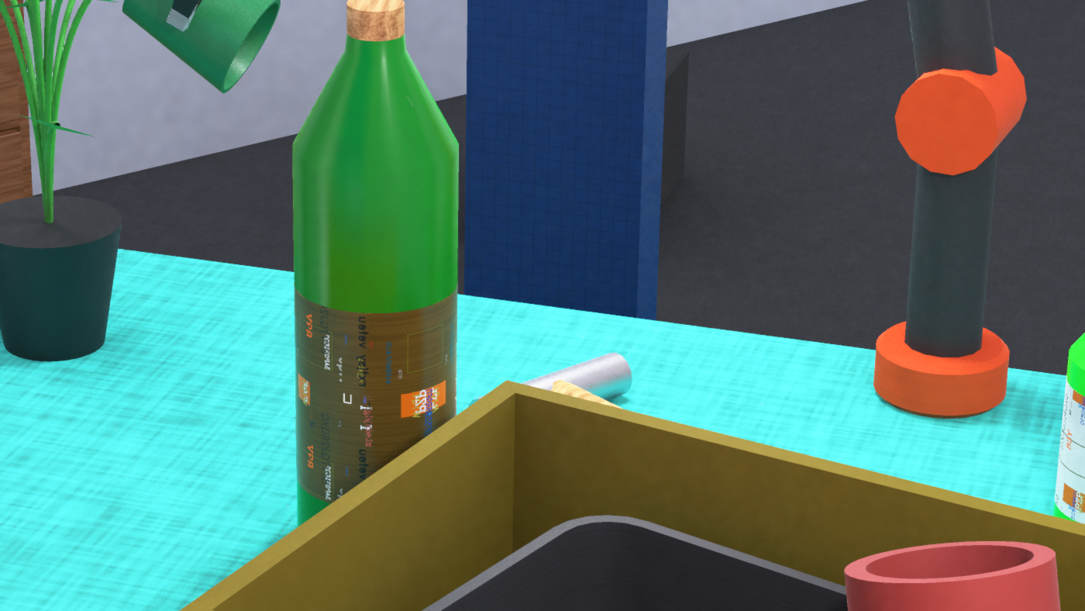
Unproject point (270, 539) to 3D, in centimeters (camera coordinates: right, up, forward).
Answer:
(-15.2, -13.0, 167.9)

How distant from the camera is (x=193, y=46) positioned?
1965mm

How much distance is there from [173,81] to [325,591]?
333.6 centimetres

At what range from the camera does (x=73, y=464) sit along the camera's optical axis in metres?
1.761

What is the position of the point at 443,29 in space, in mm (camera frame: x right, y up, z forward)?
(-165, 460, 5019)

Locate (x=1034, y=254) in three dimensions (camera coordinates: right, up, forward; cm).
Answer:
(73.0, 7.5, 447.1)

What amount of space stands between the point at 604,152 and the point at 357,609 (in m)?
1.993

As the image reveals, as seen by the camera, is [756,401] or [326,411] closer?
[326,411]

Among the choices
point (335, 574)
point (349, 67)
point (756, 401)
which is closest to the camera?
point (335, 574)

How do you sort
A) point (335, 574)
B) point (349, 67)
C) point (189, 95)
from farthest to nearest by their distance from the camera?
point (189, 95)
point (349, 67)
point (335, 574)

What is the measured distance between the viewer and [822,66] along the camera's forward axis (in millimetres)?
5273

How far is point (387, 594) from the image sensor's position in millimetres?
1499

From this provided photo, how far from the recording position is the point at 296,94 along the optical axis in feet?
15.975

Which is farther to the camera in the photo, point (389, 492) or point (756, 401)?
point (756, 401)

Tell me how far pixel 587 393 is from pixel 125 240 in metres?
2.722

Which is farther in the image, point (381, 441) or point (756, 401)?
point (756, 401)

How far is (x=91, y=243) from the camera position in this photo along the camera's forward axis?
1.865m

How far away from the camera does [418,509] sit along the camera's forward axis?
1.509 meters

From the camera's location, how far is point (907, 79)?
5.215 meters

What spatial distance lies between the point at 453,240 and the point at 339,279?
66 millimetres

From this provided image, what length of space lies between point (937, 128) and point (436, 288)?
35.7 cm

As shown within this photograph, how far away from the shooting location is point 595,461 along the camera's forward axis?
1567 millimetres

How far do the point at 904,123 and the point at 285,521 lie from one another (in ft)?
1.429
